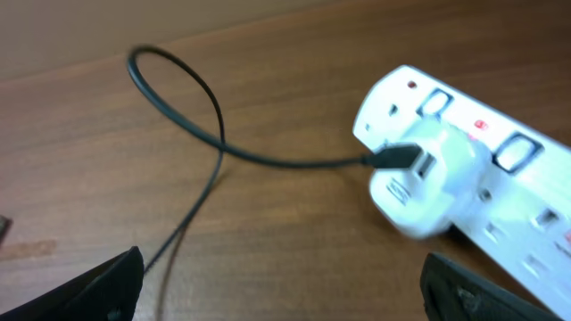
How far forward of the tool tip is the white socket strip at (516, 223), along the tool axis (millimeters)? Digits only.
52
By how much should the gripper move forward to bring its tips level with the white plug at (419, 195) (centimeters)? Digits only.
6.8
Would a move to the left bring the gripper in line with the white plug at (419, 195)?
No.
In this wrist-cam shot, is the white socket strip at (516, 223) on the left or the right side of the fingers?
right
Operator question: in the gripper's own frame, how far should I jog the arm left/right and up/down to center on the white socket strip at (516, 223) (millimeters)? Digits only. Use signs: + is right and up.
(122, -22)
